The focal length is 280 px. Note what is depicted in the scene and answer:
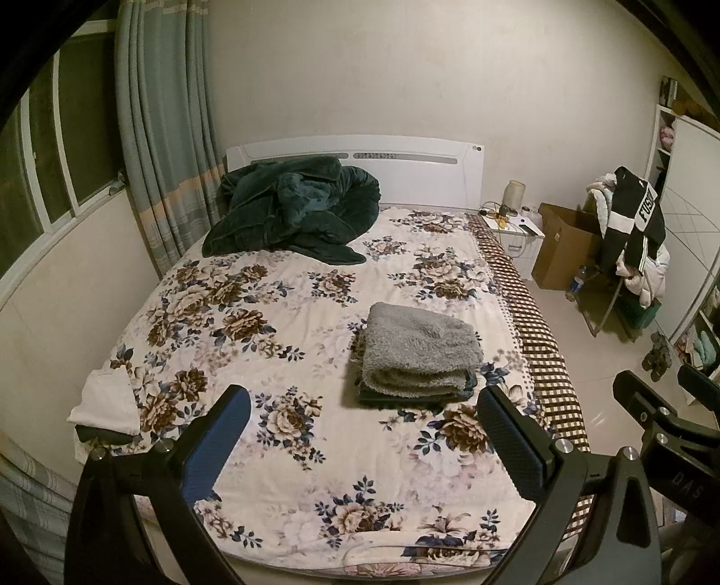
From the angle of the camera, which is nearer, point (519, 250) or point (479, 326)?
point (479, 326)

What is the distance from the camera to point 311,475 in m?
0.523

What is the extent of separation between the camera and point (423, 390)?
62.0cm

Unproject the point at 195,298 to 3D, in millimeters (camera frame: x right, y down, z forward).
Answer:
(-678, -10, 1037)

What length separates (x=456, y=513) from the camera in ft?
1.433

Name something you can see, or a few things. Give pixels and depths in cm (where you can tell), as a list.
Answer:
- white cloth [108, 401]
- dark green blanket [293, 212]: 121.7 cm
- grey fluffy towel [416, 353]: 62.6 cm
- floral bed cover [270, 315]: 93.7 cm

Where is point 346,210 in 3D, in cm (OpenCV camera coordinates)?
(-4.6, -48.3, 143.6)

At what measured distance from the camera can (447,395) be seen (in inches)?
24.97

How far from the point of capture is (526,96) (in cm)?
114.5

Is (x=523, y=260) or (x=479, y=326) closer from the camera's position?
(x=479, y=326)

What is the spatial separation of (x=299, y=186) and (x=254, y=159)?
2.423 ft

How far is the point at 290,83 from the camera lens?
52.53 inches

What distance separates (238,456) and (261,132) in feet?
6.159

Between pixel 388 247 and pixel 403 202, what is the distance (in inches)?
24.63

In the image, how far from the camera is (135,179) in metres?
1.002

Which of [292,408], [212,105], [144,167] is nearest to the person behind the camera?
[292,408]

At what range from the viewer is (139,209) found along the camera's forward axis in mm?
1110

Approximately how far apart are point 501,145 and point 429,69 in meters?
0.674
